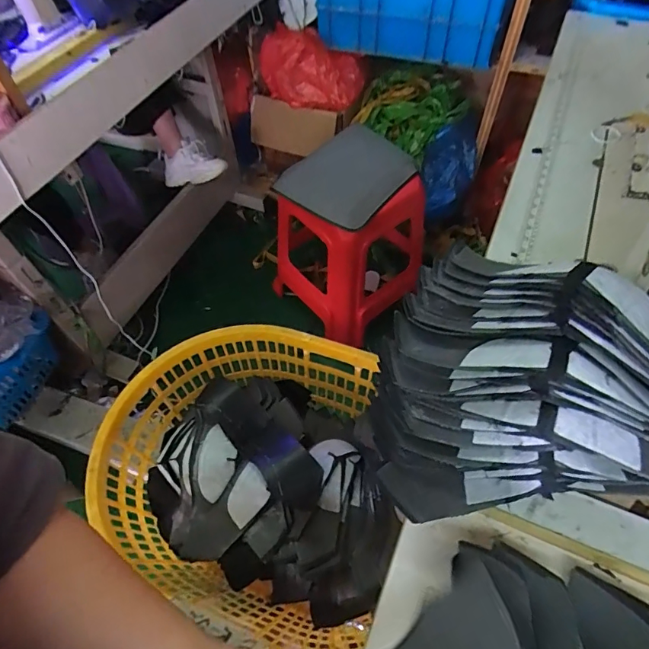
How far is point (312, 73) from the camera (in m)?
1.386
